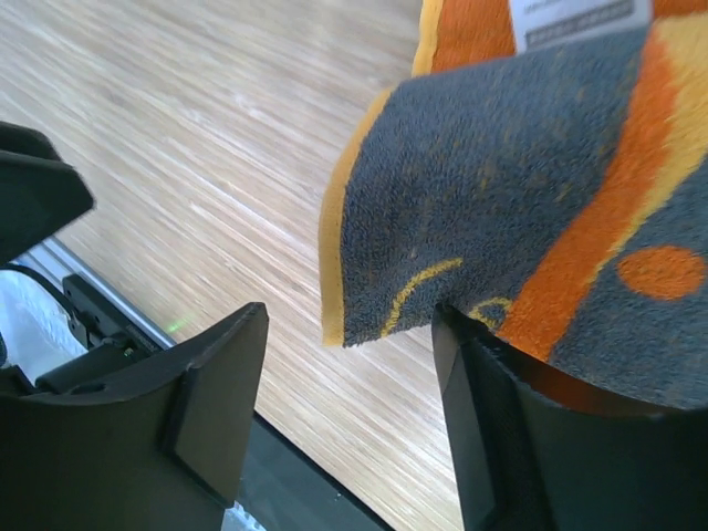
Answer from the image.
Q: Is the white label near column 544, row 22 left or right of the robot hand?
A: right
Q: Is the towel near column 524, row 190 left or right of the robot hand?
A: right
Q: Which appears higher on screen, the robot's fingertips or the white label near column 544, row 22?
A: The white label near column 544, row 22.
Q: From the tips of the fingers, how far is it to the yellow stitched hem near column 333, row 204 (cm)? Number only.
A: 4.8
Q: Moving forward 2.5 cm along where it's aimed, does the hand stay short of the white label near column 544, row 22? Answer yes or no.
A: Yes.
